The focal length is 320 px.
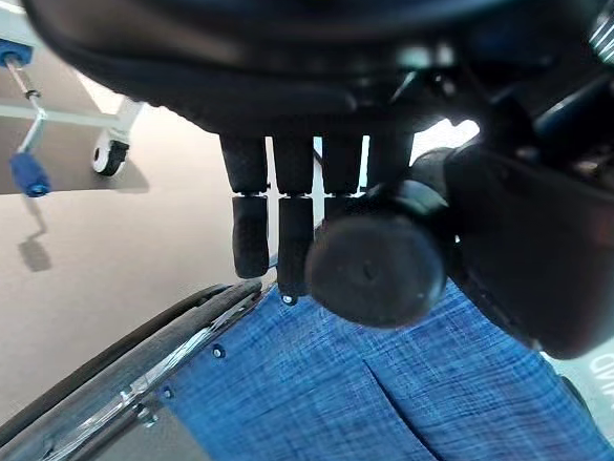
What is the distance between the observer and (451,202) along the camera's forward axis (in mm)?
71

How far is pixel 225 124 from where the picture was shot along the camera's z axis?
7.8 cm

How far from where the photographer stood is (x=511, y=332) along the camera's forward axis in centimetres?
7.0

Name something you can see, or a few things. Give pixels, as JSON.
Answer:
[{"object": "bed caster", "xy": [109, 156]}]

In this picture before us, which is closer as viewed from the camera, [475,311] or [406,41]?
[406,41]

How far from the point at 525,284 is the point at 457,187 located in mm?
24

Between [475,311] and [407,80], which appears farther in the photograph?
[475,311]

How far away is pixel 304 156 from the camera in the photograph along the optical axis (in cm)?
11.5

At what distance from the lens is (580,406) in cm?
19.2

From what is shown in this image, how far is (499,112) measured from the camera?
5.3 cm

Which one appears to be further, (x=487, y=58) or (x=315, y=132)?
(x=315, y=132)

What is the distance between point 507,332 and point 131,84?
0.318 feet

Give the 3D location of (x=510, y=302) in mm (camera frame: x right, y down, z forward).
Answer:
(43, 15, 65)

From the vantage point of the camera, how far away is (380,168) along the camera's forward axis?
10.5 centimetres

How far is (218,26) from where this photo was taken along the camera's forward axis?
52 mm

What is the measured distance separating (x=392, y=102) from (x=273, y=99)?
24 mm

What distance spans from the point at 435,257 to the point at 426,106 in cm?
3.1

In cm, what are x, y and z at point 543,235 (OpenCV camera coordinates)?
(4.1, 0.1, 5.3)
